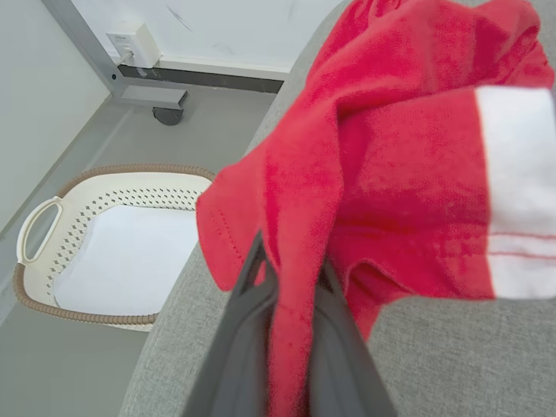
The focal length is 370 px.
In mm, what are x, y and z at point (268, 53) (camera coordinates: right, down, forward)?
(-19, -306, 705)

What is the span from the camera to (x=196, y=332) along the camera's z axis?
19.2 cm

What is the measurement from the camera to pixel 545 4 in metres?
0.241

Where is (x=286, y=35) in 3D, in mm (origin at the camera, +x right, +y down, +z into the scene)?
(16, -318, 653)

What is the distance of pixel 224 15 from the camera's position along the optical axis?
670mm

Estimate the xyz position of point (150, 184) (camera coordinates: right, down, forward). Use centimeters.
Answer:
(-19.3, -3.6, 55.4)

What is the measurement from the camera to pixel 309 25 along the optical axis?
0.611 metres

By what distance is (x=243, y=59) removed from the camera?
749 mm

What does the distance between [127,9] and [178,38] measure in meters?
0.130

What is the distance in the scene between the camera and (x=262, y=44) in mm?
692

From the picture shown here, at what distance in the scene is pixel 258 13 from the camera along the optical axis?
0.636 metres

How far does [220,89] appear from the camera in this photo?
832 mm

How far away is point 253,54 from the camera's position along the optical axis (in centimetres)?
72.6
